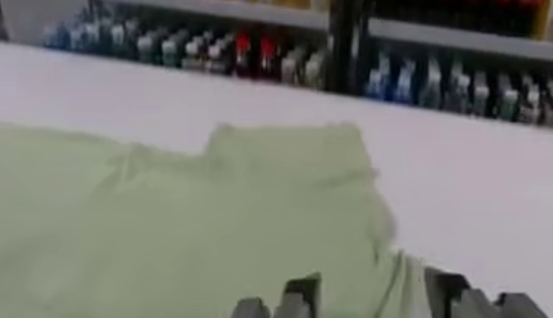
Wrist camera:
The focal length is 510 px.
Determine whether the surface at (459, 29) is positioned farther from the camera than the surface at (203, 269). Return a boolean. true
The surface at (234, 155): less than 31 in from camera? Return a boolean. true
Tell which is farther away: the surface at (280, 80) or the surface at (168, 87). the surface at (280, 80)
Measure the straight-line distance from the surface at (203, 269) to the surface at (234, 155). Around 6.8 in.
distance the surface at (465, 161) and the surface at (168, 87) Around 15.7 in, point to point.
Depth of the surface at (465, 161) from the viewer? 22.2 in, roughly.
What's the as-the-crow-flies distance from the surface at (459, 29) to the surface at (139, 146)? About 38.9 in apart.
